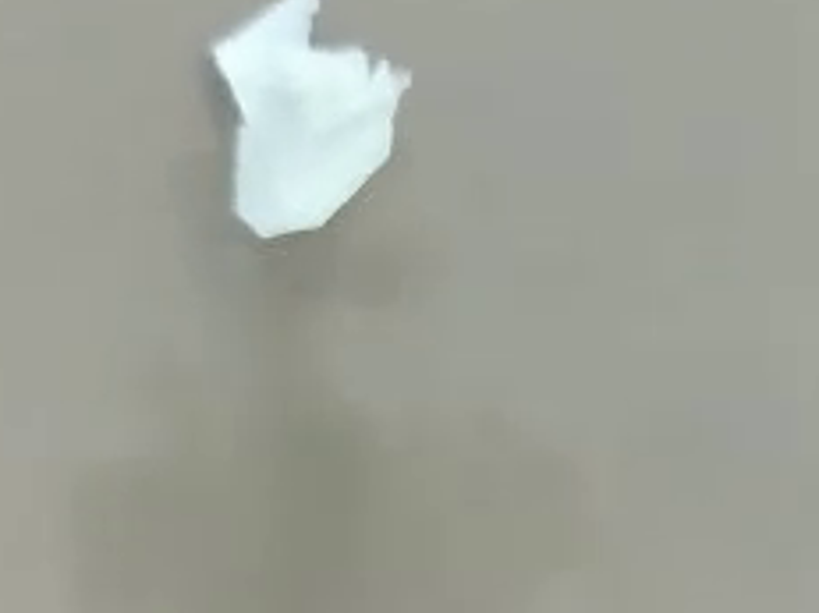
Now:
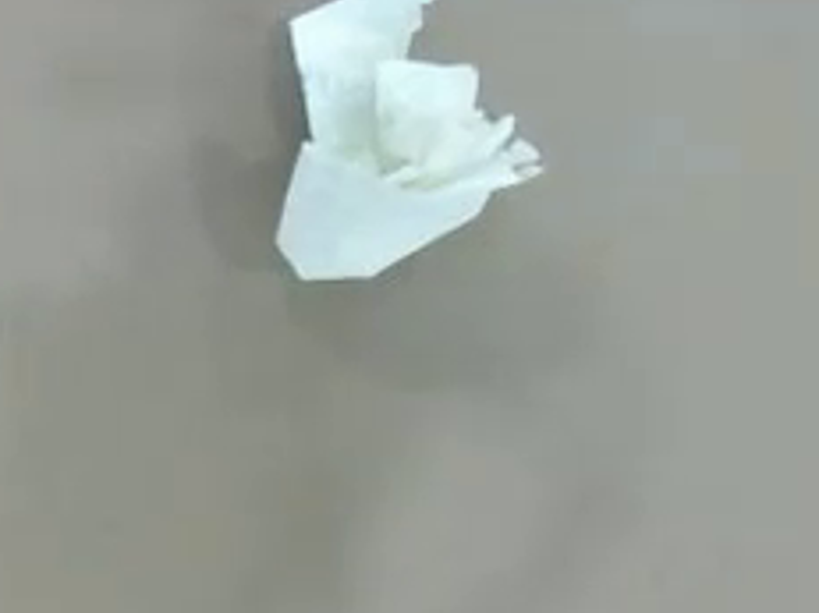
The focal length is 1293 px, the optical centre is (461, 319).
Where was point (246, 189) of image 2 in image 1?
[207, 186]
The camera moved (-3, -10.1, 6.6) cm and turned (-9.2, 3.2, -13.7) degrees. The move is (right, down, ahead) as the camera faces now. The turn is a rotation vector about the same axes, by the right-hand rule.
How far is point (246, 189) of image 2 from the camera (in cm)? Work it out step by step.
Same point in image 1: (207, 186)
Lens distortion: small
Corrected for the turn = (207, 186) rotated by (9.2, -3.2, 13.7) degrees = (188, -99)
Shift in y = -99 − 189 = -288 px
Pixels from centre = -99 − 319 = -418 px
Depth = (focal length × move down − pixels from centre × move ahead) ÷ shift = (1293 × (-10.1) − (-418) × 6.6) ÷ (-288) = (-13059.3 − (-2758.8)) ÷ (-288) = -10300.5 ÷ (-288) = 35.8 cm
